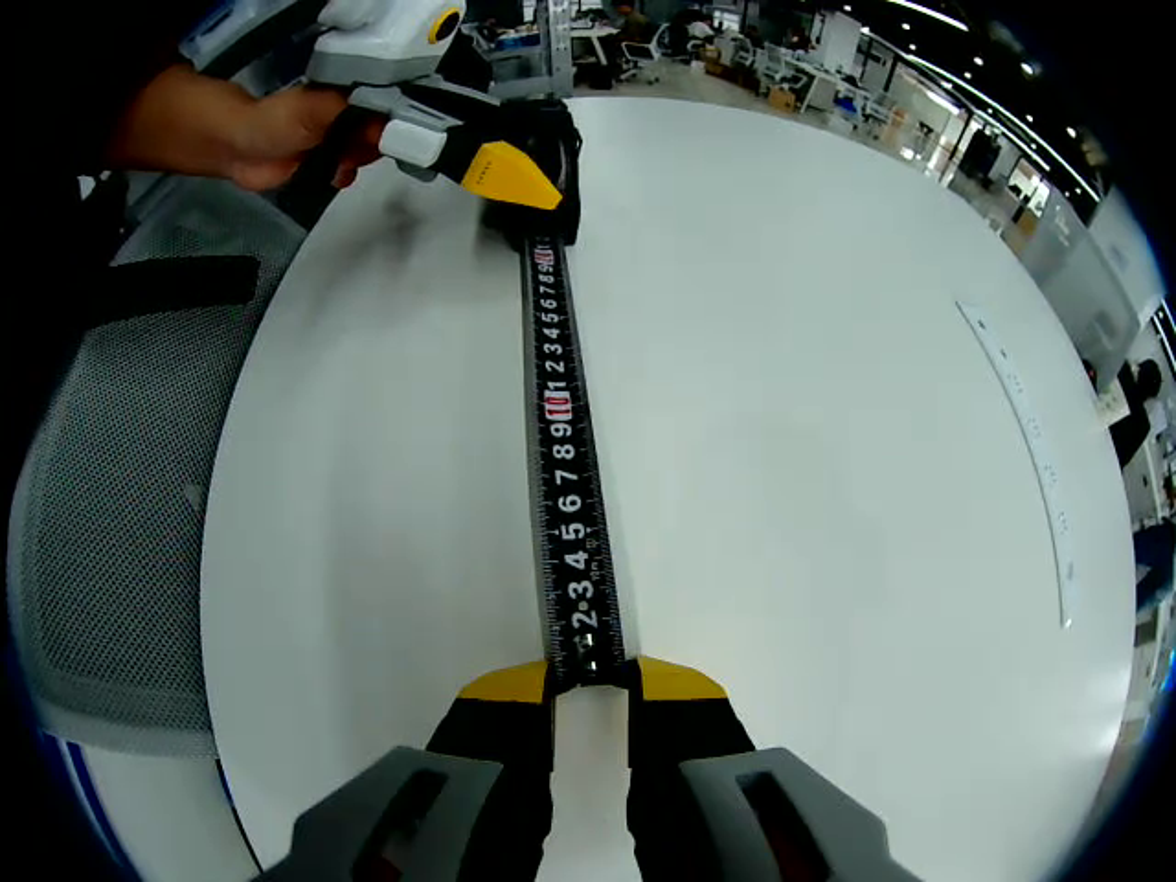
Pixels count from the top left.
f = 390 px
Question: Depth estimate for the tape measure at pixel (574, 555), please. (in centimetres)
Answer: 12 centimetres

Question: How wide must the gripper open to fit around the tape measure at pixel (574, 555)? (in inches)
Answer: 1 inch

